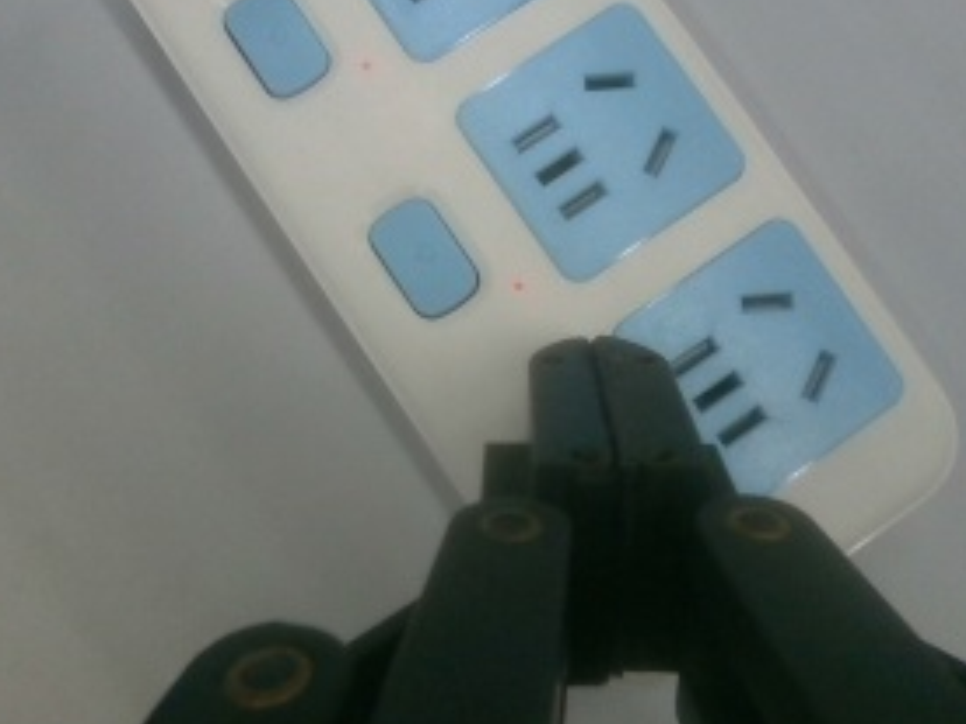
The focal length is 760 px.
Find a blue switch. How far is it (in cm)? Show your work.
Location: (428, 267)
Endpoints: (393, 212), (455, 305)
Span in the image = sqrt((455 - 393)^2 + (305 - 212)^2) = 112 px
True span ≈ 1.7 cm
Distance = focal length * true span / span in the image = 760 * 1.7 / 112 = 11.5 cm
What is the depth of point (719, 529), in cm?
7.0
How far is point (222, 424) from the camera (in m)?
0.144
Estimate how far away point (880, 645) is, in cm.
5.5
